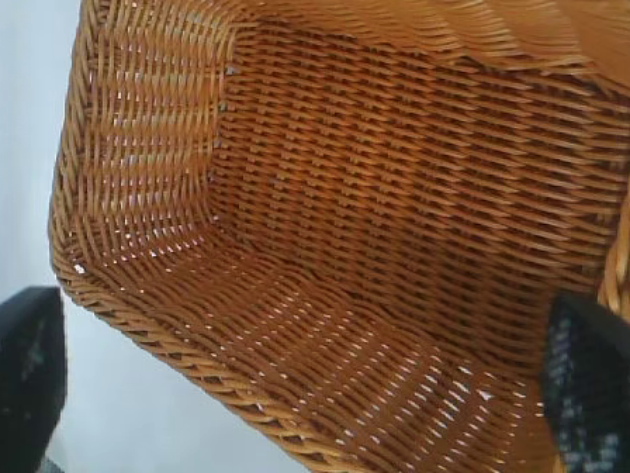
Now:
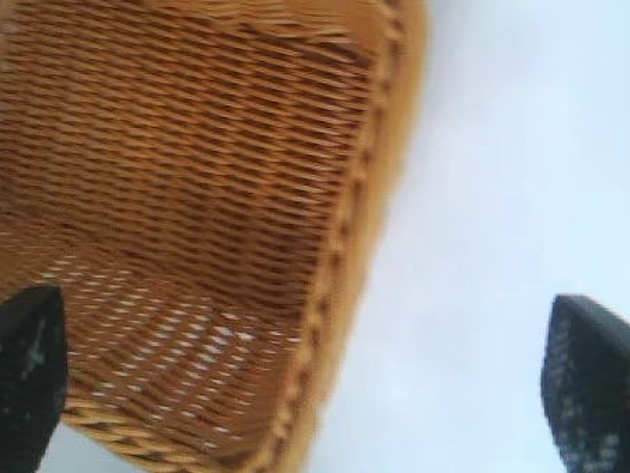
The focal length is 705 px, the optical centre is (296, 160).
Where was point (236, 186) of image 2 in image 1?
[465, 229]
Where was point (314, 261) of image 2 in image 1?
hidden
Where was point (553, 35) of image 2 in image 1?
out of view
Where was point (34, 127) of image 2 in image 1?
[256, 164]
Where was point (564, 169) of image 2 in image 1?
out of view
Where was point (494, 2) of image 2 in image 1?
out of view
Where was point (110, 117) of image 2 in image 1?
[328, 155]
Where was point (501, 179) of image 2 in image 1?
out of view
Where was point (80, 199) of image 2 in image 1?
[301, 236]
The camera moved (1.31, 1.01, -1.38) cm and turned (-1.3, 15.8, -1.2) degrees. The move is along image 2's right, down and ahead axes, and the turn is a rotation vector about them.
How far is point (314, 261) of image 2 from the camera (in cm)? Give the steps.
In image 1: hidden, so can't triangulate
Depth by eye ≈ 31.4 cm
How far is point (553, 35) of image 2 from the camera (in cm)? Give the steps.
In image 1: out of view, so can't triangulate
Depth by eye ≈ 27.2 cm
